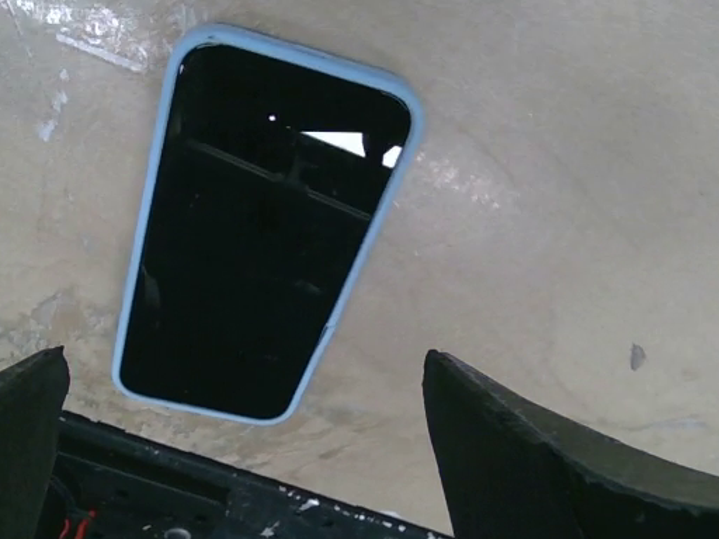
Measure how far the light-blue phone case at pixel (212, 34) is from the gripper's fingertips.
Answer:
0.09 m
